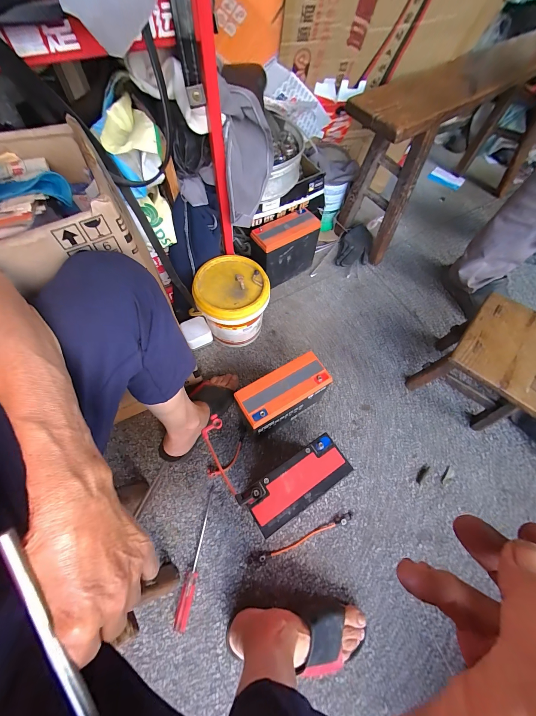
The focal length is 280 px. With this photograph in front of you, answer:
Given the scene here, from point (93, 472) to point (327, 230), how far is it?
985mm

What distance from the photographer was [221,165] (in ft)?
1.754

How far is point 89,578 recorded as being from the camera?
0.196 m

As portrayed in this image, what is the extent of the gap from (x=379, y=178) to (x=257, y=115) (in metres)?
0.637

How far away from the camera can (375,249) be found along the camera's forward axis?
34.73 inches

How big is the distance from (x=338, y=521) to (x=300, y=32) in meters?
1.045

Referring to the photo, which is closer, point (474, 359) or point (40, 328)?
point (40, 328)

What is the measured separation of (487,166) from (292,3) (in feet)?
4.078

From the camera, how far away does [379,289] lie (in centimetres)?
86.8

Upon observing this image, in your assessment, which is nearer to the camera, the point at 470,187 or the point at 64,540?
the point at 64,540

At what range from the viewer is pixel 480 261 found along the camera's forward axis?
0.736m

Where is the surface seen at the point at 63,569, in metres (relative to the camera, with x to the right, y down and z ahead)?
(-0.140, 0.145, 0.191)

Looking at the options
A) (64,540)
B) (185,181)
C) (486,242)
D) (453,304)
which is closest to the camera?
(64,540)

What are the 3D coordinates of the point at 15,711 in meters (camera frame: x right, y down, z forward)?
(-0.193, 0.270, 0.213)

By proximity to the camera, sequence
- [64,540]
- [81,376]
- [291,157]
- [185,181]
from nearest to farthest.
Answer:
[64,540] < [81,376] < [185,181] < [291,157]

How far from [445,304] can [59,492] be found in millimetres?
996

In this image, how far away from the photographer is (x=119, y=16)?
10.44 inches

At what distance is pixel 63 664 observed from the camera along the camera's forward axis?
0.190 meters

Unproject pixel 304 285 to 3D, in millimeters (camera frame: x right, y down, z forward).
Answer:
(112, -222, 857)

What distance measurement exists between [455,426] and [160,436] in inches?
27.89

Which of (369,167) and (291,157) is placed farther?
(369,167)

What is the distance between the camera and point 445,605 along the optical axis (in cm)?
11.9

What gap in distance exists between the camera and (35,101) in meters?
0.362
